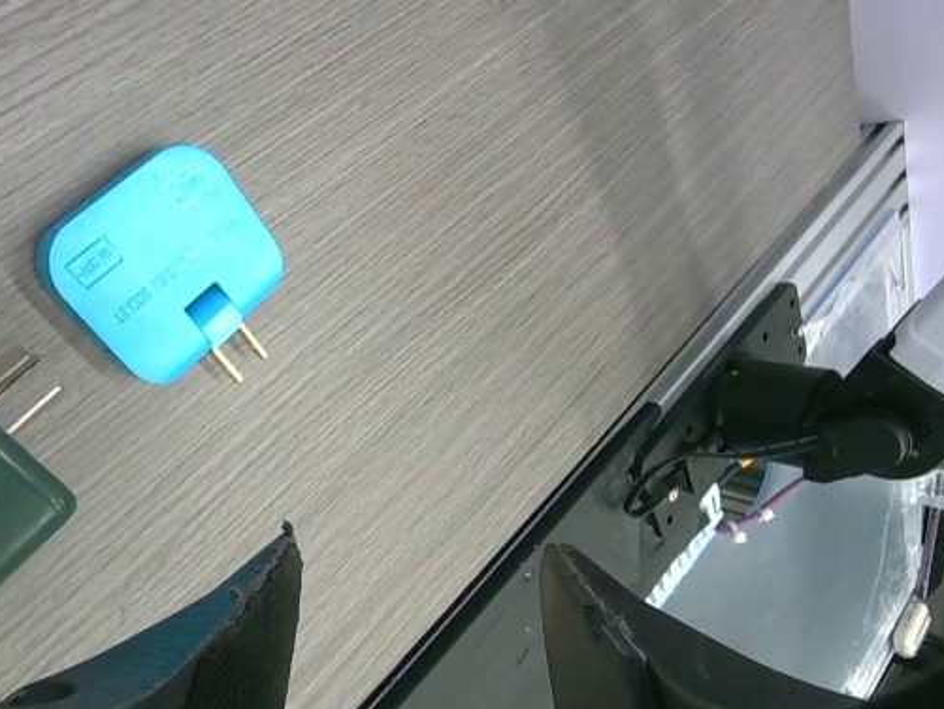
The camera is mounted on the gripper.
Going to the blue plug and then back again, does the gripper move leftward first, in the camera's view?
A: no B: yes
B
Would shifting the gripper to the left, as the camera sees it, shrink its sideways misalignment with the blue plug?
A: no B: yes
B
